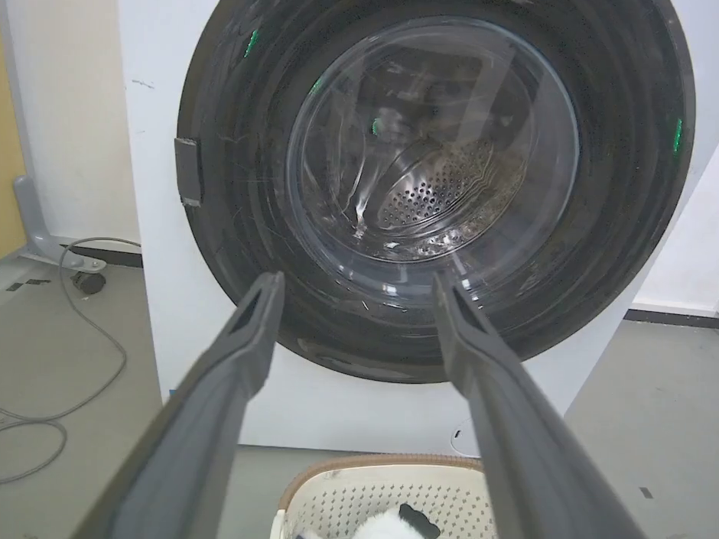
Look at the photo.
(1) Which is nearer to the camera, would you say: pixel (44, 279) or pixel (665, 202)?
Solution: Pixel (665, 202).
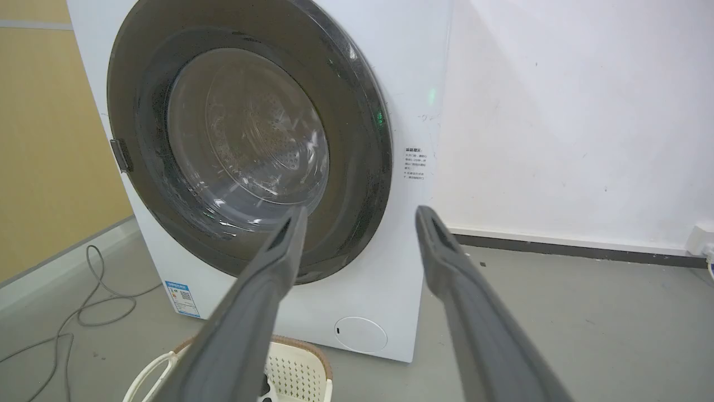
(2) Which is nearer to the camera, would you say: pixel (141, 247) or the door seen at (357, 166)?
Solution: The door seen at (357, 166).
